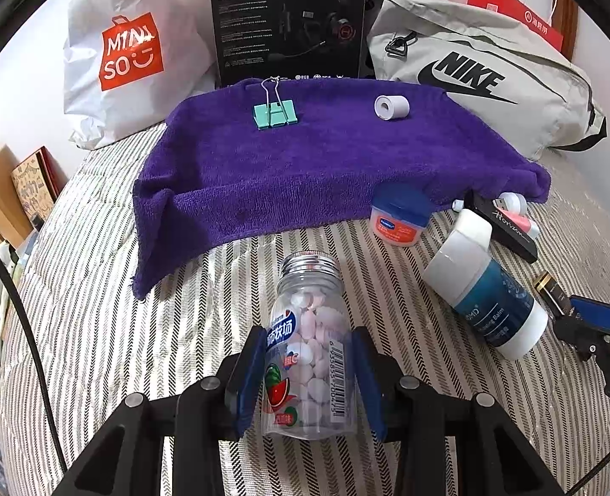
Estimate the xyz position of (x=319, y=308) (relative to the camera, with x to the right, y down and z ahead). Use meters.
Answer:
(0.005, 0.023, 0.097)

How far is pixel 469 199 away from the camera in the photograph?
6.15 inches

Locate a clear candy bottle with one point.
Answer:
(306,345)

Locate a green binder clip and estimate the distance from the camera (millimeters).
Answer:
[275, 114], 246 millimeters

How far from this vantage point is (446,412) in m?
0.059

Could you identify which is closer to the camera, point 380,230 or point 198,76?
point 380,230

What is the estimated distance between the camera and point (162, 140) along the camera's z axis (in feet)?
0.623

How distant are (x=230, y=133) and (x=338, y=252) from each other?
7.06 inches

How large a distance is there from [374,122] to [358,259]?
188mm

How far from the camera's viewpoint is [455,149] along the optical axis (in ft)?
0.777

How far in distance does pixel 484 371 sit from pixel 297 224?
14.2 centimetres

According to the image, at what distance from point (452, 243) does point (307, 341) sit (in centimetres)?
8.8

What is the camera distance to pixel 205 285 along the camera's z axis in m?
0.144

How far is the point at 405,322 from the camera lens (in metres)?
0.128

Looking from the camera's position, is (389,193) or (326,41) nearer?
(389,193)

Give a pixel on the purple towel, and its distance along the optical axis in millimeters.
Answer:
(313, 150), 220 millimeters

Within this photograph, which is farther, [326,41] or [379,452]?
[326,41]

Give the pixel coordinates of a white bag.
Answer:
(129,57)

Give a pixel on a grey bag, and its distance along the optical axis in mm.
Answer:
[482, 86], 239 mm

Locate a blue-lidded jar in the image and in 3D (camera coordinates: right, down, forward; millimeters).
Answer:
(400, 220), at (53, -16, 139)

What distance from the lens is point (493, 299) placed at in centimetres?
10.1

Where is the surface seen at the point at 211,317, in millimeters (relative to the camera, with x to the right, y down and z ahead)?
(-51, 37, 131)

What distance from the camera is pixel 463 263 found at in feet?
0.369
